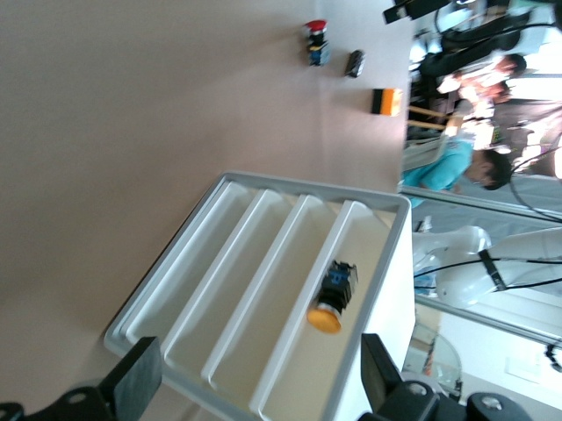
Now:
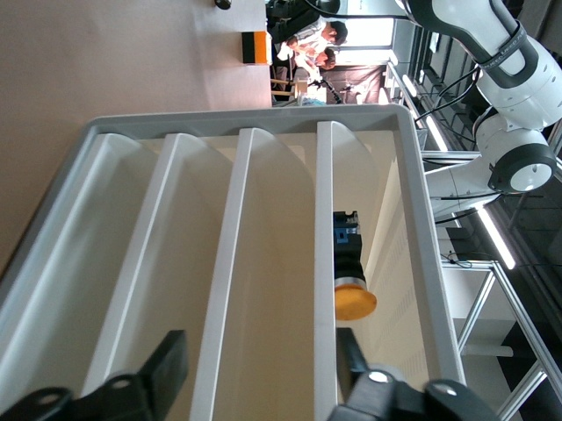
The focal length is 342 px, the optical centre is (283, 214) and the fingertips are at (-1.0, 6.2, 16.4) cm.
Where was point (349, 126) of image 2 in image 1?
[369, 206]
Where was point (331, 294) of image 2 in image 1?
[303, 308]
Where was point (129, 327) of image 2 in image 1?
[206, 300]
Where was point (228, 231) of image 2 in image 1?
[269, 257]
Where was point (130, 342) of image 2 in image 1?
[204, 308]
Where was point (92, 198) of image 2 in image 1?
[214, 217]
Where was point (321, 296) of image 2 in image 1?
[298, 307]
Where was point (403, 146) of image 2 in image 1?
[392, 230]
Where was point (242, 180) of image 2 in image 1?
[288, 228]
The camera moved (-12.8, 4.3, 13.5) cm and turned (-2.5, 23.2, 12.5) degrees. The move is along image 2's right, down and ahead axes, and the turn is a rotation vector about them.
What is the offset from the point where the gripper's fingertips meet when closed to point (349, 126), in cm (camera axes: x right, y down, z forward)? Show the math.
Same point in image 1: (369, 206)
Lens distortion: small
With the camera's turn undone = (369, 206) rotated by (2.5, -23.2, -12.5) degrees = (224, 188)
Shift in x = 224 − 349 = -125 px
Pixels from centre = 224 − 283 = -59 px
Depth = (focal length × move right − pixels from centre × move ahead) ÷ shift = (342 × (-12.8) − (-59) × 13.5) ÷ (-125) = (-4377.6 − (-796.5)) ÷ (-125) = -3581.1 ÷ (-125) = 28.6 cm
Right of the camera = (x − centre x) × depth ÷ focal length = (349 − 283) × 28.6 ÷ 342 = 5.5 cm
Down from the camera = (y − centre y) × depth ÷ focal length = (126 − 214) × 28.6 ÷ 342 = -7.4 cm
Offset = (right, down, depth) − fingertips = (5.5, -7.4, 28.6) − (-1.0, 6.2, 16.4) = (6.5, -13.6, 12.2) cm
Is that point where the fingertips would close? no
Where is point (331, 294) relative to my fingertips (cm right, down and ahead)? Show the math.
Same point in image 1: (303, 308)
Lens distortion: small
With the camera's turn undone = (303, 308) rotated by (2.5, -23.2, -12.5) degrees = (181, 305)
Shift in x = 181 − 331 = -150 px
Pixels from centre = 181 − 283 = -102 px
Depth = (focal length × move right − pixels from centre × move ahead) ÷ shift = (342 × (-12.8) − (-102) × 13.5) ÷ (-150) = (-4377.6 − (-1377)) ÷ (-150) = -3000.6 ÷ (-150) = 20.0 cm
Right of the camera = (x − centre x) × depth ÷ focal length = (331 − 283) × 20.0 ÷ 342 = 2.8 cm
Down from the camera = (y − centre y) × depth ÷ focal length = (294 − 214) × 20.0 ÷ 342 = 4.7 cm
Offset = (right, down, depth) − fingertips = (2.8, 4.7, 20.0) − (-1.0, 6.2, 16.4) = (3.8, -1.5, 3.6) cm
Is that point where the fingertips would close? no
